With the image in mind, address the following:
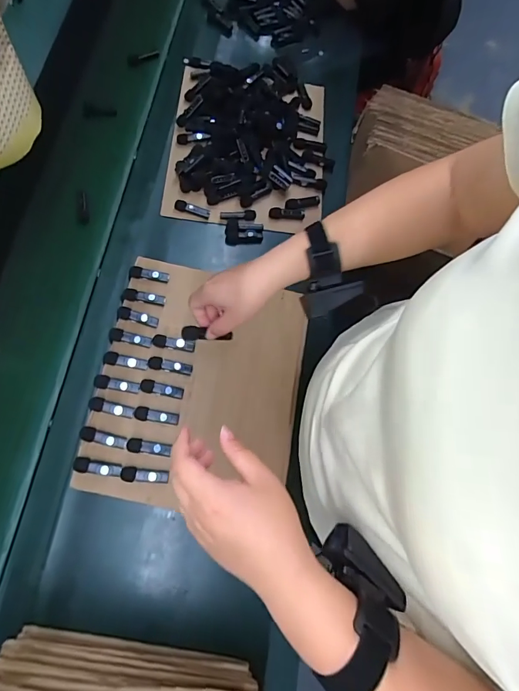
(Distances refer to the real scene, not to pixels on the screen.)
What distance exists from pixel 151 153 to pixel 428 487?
719 mm

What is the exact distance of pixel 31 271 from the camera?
27.13 inches

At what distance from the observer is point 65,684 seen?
0.46 m

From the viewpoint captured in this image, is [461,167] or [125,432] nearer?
[461,167]

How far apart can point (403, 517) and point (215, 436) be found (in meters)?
0.36

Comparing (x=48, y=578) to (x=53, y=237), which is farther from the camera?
(x=53, y=237)

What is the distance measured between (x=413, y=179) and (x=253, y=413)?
367mm

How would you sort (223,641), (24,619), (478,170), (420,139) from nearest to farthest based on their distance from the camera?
(478,170)
(24,619)
(223,641)
(420,139)

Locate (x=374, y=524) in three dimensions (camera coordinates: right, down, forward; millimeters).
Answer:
(88, 135, 359)

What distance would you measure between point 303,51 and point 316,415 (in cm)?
75.8

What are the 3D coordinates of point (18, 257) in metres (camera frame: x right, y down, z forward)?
(-0.436, -0.163, 0.667)

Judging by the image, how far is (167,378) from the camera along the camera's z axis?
607 mm

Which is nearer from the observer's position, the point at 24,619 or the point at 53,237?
the point at 24,619

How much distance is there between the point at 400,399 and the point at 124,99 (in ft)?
2.50

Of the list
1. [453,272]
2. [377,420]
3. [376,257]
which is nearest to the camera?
[453,272]

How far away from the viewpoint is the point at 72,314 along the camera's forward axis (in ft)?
2.43

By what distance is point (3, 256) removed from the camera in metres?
0.66

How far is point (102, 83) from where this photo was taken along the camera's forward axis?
0.69m

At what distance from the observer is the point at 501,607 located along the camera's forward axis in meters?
0.22

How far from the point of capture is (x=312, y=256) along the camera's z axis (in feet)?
1.40

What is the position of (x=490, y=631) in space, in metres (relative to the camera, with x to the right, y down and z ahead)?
(0.105, 0.128, 0.225)

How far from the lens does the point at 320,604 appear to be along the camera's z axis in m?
0.32

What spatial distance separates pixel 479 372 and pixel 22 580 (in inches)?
24.10
